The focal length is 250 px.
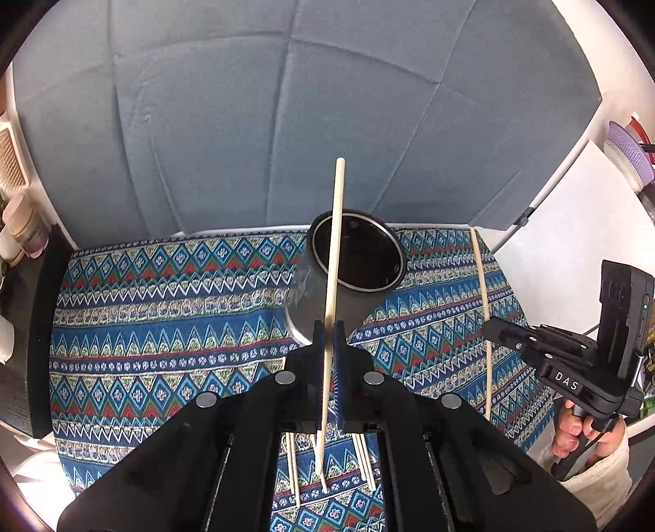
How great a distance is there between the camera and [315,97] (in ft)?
0.828

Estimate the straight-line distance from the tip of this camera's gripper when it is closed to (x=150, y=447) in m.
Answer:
0.101

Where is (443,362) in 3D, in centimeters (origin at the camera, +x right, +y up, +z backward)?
(22.9, -18.3, -43.0)

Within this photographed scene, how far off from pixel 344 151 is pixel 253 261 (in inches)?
9.24

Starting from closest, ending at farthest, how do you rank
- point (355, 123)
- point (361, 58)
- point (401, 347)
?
point (361, 58), point (355, 123), point (401, 347)

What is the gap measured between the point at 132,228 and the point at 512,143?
737mm

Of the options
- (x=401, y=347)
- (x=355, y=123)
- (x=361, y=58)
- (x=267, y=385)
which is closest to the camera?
(x=267, y=385)

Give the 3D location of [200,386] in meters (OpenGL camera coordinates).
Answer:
(-0.179, -0.169, -0.299)

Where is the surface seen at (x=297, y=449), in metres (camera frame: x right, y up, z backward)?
(-0.040, -0.252, -0.284)

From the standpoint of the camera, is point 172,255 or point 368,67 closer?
point 368,67

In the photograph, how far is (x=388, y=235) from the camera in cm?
31.6

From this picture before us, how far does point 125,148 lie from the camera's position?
8.57 inches

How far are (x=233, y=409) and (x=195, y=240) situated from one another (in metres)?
0.414

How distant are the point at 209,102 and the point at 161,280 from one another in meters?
0.289

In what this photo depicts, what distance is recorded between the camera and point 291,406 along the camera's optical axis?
0.070 m

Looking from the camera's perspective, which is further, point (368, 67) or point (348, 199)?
point (348, 199)

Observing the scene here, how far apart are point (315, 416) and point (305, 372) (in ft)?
0.065

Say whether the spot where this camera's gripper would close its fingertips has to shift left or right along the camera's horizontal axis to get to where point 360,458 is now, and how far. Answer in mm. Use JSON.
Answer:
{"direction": "right", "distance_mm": 50}

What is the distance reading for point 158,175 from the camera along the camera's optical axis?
27.5 centimetres

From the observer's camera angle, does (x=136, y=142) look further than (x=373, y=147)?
No

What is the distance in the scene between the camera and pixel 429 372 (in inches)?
16.21

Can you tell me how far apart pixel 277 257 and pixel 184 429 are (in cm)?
40.1

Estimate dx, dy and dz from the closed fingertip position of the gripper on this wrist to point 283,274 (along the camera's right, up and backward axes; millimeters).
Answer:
(-72, 23, -297)

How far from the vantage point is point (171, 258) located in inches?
14.97

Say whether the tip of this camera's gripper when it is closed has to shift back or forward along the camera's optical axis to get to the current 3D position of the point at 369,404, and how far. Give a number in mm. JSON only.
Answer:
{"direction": "back", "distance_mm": 61}

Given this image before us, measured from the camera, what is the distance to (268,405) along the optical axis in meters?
0.063

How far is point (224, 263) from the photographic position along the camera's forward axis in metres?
0.407
